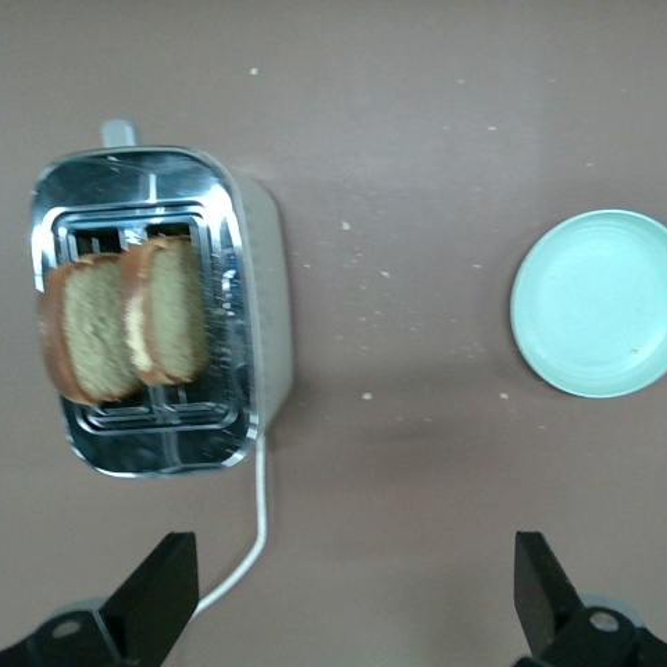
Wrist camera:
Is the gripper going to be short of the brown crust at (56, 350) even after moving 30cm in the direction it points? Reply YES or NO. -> NO
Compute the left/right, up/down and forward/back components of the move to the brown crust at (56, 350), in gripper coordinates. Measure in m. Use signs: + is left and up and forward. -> 0.213, 0.038, 0.194
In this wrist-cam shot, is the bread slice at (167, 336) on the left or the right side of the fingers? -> left
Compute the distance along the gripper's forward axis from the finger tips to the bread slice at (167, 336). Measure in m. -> 0.211
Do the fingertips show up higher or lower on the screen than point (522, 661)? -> higher
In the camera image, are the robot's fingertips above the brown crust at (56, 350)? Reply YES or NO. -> NO
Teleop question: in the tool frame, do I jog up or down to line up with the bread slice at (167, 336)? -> up
